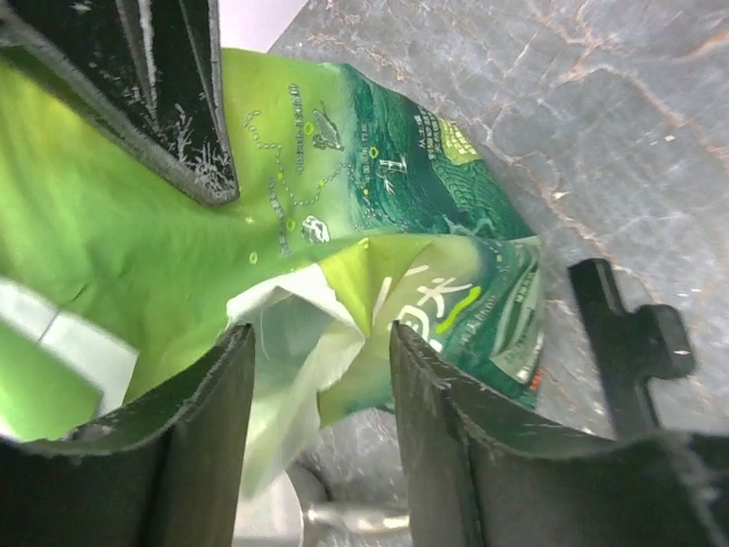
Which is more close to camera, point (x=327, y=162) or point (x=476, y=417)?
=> point (x=476, y=417)
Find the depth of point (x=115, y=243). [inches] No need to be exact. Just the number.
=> 5
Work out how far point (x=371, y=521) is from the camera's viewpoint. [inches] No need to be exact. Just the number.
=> 12
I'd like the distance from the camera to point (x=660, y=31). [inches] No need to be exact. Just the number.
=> 11
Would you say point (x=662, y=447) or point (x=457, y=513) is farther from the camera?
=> point (x=457, y=513)
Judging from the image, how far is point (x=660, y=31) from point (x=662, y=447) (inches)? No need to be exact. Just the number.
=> 12
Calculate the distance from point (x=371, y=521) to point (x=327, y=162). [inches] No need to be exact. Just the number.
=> 9
